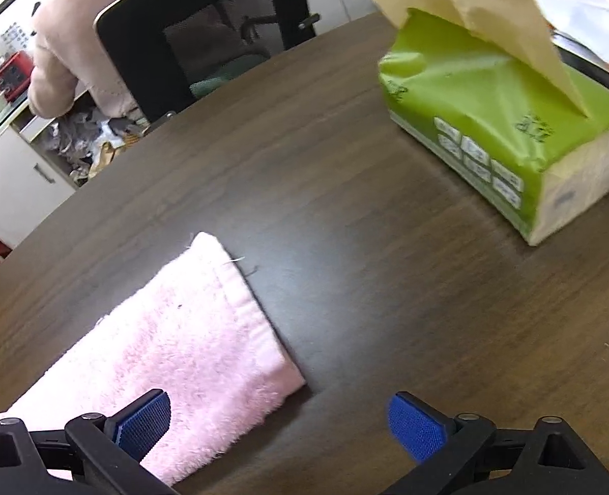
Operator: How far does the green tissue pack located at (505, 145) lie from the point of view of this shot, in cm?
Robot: Roughly 15.1 cm
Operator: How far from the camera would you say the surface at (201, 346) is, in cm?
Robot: Roughly 19.9 cm
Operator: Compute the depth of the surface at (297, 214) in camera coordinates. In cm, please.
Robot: Roughly 23.9 cm
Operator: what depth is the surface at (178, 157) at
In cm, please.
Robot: Roughly 34.1 cm
